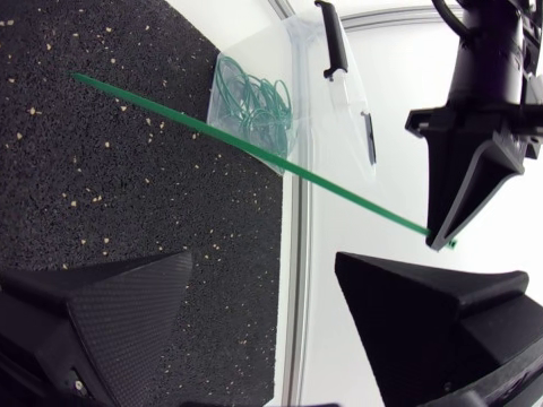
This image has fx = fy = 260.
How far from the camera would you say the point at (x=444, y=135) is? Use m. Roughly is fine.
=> Approx. 0.13 metres.
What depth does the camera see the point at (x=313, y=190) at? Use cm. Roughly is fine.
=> Approx. 61 centimetres.
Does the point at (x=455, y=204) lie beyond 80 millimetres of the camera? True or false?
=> True.
